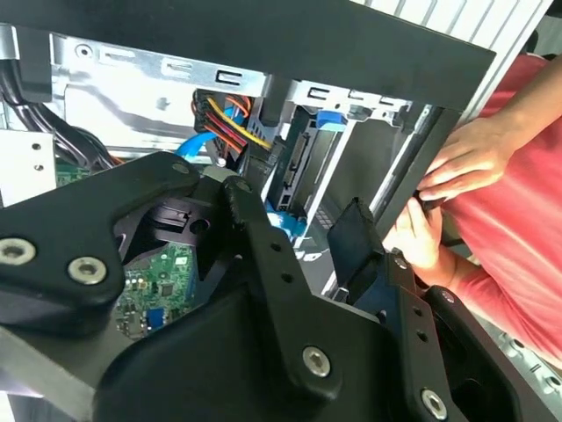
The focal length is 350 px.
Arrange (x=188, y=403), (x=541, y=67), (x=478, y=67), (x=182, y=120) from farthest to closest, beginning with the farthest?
(x=541, y=67), (x=182, y=120), (x=478, y=67), (x=188, y=403)

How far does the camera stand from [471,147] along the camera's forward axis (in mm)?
461

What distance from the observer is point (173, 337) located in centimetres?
6.5

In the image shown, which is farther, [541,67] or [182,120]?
[541,67]

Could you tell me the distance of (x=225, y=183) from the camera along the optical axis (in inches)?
4.84

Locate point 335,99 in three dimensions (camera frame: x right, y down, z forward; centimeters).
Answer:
(2.9, -5.6, 17.9)

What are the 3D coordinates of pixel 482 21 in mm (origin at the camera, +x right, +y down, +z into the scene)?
(234, -216, 397)

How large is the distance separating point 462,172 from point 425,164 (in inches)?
10.77

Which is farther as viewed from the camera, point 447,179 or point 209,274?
point 447,179

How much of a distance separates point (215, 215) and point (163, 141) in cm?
25.1

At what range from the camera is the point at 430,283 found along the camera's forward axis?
29.80 inches

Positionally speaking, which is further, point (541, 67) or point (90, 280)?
point (541, 67)

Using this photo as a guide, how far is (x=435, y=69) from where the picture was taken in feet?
0.610

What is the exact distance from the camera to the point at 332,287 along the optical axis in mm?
300

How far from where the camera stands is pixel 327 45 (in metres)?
0.154

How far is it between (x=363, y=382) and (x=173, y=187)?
7.1cm

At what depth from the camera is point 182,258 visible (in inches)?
16.86

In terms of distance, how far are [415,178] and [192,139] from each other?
0.565ft

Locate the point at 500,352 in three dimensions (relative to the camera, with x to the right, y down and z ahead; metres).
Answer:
(0.064, 0.042, 0.100)

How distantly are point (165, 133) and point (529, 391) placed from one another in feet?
1.067

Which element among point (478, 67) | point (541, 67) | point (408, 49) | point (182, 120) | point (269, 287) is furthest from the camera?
point (541, 67)

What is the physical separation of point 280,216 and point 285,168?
3.4 centimetres

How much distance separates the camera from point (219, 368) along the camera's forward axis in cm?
6.3
